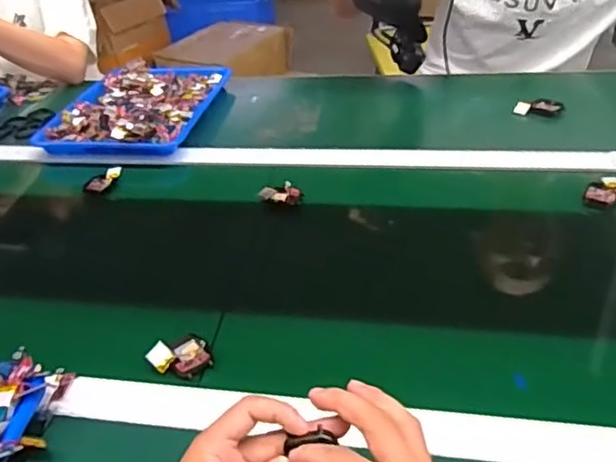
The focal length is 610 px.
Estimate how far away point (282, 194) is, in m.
0.779
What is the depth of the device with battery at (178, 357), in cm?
56.3
